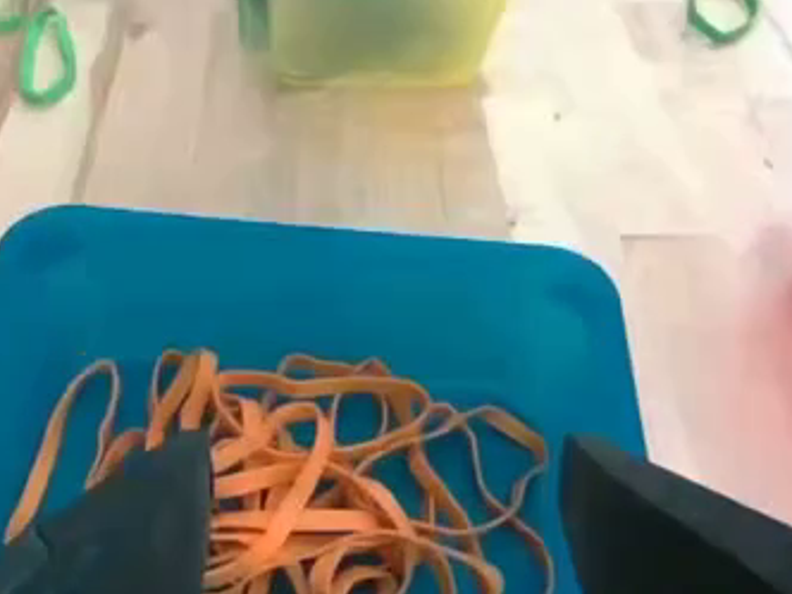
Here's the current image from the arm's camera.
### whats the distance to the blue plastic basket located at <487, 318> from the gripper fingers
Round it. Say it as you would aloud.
Fifteen centimetres

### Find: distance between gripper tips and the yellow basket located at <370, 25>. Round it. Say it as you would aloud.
Thirty centimetres

